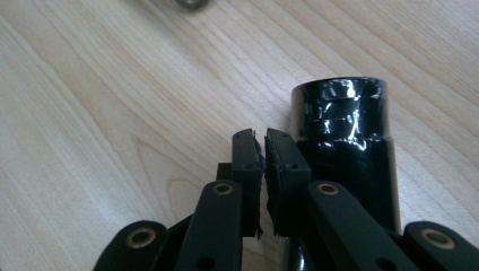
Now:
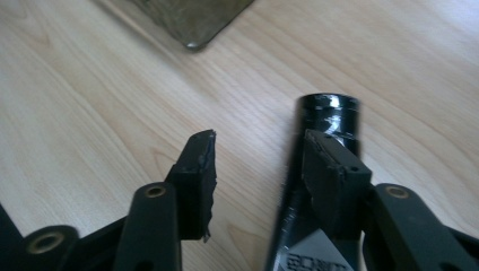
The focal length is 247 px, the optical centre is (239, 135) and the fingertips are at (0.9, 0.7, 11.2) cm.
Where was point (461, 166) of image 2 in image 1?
out of view
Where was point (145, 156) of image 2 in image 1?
[125, 146]
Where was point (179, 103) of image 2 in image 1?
[169, 79]
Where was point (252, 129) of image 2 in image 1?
[263, 117]
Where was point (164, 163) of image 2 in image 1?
[148, 155]
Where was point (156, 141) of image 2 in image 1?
[140, 128]
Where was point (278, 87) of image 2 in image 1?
[300, 62]
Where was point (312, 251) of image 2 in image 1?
out of view
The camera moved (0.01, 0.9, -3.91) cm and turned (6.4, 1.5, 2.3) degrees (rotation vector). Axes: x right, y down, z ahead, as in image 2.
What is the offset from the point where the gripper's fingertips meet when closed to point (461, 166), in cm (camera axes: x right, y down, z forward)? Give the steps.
Same point in image 1: out of view, so can't triangulate
Estimated depth ≈ 15.1 cm
Right of the camera ≈ 13.8 cm
Down from the camera ≈ 1.9 cm
Offset = (right, down, depth) - fingertips = (13.8, 1.9, 15.1) - (0.9, 0.7, 11.2) = (12.9, 1.2, 3.9) cm
Would closing now pinch that exact spot? no
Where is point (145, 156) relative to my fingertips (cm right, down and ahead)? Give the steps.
Same point in image 1: (125, 146)
Lens distortion: small
Without the rotation = (125, 146) rotated by (-6.4, -1.5, -2.3) degrees = (117, 179)
Disparity in x = 117 - 145 = -28 px
Pixels from centre = 117 - 239 = -122 px
Depth = (focal length · move right - pixels from centre · move ahead) / disparity = (247 · 0.01 - (-122) · (-3.91)) / (-28) = (2.47 - 477.02) / (-28) = -474.55 / (-28) = 16.9 cm
Right of the camera = (x - centre x) · depth / focal length = (145 - 239) · 16.9 / 247 = -6.4 cm
Down from the camera = (y - centre y) · depth / focal length = (156 - 135) · 16.9 / 247 = 1.4 cm
Offset = (right, down, depth) - fingertips = (-6.4, 1.4, 16.9) - (0.9, 0.7, 11.2) = (-7.3, 0.7, 5.7) cm
Would closing now pinch that exact spot? no
